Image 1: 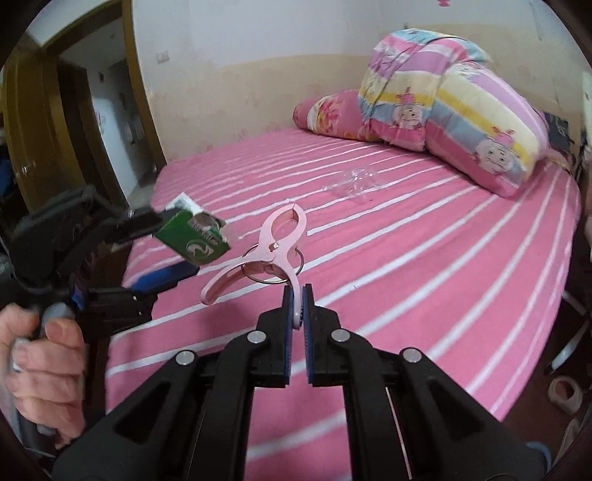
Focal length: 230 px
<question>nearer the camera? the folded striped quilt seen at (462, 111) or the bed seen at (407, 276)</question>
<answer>bed</answer>
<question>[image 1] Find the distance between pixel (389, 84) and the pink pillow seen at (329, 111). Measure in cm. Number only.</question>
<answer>41.3</answer>
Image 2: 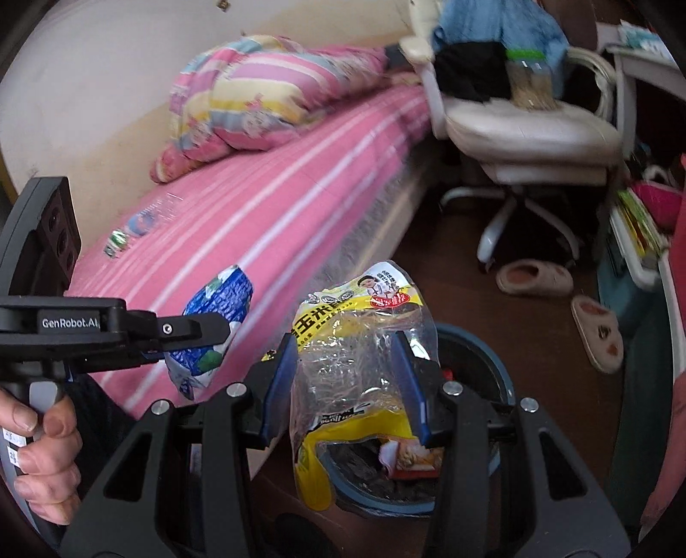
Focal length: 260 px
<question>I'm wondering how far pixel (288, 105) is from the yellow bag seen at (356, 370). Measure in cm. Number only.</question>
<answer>68.0</answer>
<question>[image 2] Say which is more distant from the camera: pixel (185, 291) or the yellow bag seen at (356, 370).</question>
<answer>pixel (185, 291)</answer>
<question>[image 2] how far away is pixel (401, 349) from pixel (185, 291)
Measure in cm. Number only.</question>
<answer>33.7</answer>
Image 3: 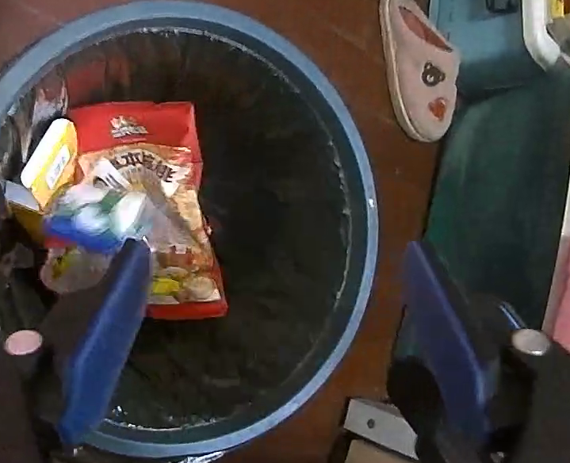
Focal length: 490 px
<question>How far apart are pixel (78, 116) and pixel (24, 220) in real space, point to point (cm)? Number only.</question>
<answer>9.9</answer>
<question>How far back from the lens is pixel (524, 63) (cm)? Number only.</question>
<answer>65.0</answer>
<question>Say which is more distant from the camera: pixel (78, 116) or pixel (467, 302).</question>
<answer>pixel (78, 116)</answer>
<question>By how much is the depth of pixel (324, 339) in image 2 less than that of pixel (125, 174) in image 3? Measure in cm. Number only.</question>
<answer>26.9</answer>
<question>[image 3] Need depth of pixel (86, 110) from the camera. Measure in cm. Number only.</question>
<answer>36.7</answer>
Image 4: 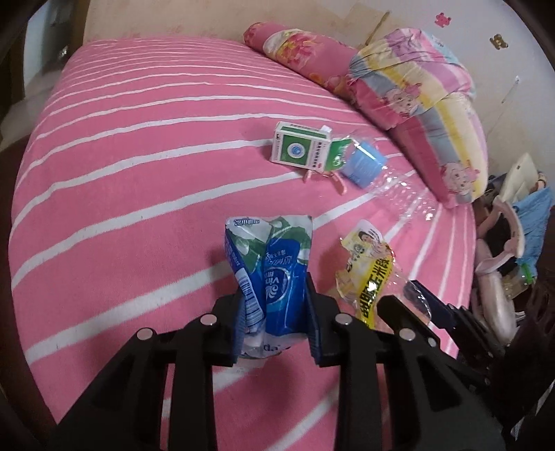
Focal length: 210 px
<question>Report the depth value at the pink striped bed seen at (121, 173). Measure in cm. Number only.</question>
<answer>15.7</answer>
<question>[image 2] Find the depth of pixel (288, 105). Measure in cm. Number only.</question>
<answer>57.1</answer>
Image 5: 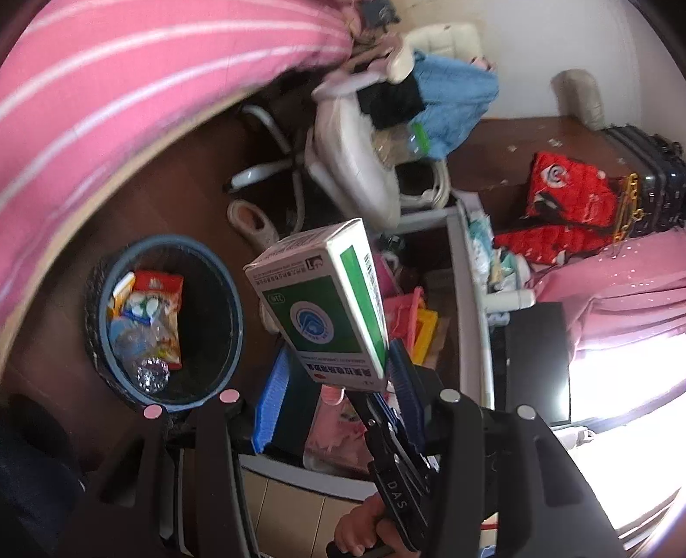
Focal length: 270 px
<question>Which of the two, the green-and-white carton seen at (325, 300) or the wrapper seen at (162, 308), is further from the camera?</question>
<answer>wrapper</answer>
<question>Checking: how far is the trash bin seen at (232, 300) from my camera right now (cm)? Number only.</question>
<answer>45.8</answer>
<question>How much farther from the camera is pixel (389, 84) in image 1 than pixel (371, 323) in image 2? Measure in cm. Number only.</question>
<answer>37.1</answer>
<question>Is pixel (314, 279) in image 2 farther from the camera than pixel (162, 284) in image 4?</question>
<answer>Yep.</answer>
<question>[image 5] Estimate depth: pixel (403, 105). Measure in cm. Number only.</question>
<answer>79.0</answer>
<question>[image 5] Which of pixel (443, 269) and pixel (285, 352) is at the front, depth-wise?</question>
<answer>pixel (285, 352)</answer>
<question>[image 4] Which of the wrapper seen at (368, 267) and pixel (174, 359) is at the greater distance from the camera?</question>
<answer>wrapper seen at (368, 267)</answer>
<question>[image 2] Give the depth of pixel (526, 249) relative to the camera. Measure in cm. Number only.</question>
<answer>76.1</answer>
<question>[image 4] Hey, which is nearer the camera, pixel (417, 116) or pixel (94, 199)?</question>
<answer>pixel (94, 199)</answer>
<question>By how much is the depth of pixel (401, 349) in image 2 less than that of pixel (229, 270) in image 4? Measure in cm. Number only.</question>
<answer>4.8</answer>
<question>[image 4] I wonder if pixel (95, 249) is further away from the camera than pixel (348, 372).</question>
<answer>Yep.</answer>
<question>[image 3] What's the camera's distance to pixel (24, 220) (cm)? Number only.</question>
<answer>36.9</answer>
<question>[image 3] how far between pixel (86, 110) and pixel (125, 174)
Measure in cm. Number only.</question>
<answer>6.5</answer>
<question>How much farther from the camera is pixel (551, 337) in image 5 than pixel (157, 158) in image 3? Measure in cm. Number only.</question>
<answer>42.2</answer>
